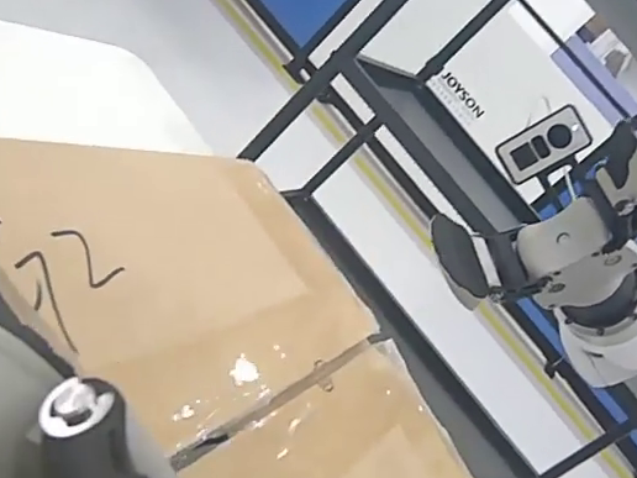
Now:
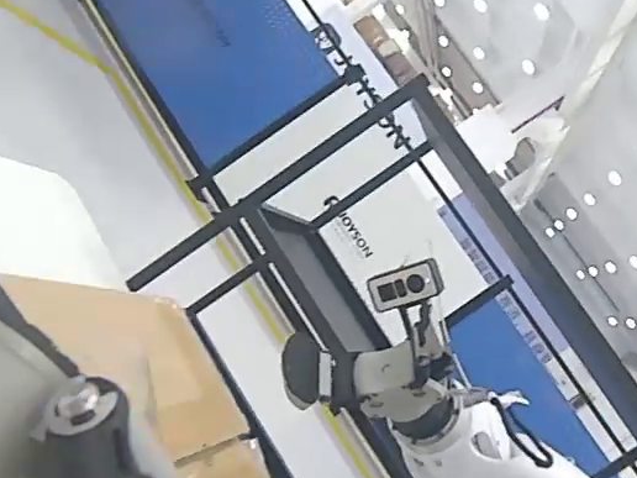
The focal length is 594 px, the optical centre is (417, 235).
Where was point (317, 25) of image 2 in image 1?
out of view
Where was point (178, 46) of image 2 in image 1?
out of view
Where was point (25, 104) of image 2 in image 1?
[107, 8]
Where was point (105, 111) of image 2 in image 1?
[187, 6]
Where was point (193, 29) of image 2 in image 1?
out of view
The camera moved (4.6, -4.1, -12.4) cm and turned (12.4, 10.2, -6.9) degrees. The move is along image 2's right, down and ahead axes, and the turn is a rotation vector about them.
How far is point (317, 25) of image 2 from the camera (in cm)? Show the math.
Same point in image 1: out of view, so can't triangulate
Estimated depth ≈ 337.9 cm
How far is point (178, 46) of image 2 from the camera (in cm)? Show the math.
Same point in image 1: out of view, so can't triangulate
Estimated depth ≈ 344.6 cm
